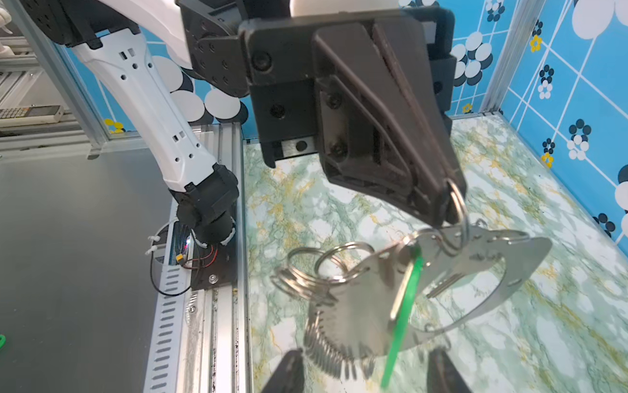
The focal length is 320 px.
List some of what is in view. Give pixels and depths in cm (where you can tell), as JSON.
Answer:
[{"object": "large flat grey metal keyring", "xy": [356, 316]}, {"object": "small flat light-green key", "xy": [404, 301]}, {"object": "grey bench", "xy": [51, 275], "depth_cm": 52.5}]

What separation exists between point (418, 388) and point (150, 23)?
452 millimetres

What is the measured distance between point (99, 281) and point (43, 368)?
4.03 inches

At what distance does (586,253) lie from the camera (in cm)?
45.5

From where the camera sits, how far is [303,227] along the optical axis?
53.3 centimetres

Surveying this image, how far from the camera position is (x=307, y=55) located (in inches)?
4.63

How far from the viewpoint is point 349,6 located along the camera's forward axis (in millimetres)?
122

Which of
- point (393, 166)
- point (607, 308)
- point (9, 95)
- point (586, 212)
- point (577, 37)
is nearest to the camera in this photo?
point (393, 166)

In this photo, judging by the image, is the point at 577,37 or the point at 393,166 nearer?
the point at 393,166

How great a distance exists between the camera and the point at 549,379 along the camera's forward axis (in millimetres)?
379

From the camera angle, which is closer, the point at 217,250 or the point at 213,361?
the point at 213,361

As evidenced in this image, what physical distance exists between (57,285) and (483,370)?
58.6 cm

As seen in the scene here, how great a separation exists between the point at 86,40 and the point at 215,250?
28.7 cm

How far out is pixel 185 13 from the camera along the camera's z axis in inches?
7.83

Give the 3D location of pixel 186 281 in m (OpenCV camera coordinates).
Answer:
(-0.176, 0.111, 0.501)

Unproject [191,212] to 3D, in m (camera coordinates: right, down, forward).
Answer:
(-0.163, 0.019, 0.477)

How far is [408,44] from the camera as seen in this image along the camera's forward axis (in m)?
0.111

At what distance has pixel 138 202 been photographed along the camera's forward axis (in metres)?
0.577
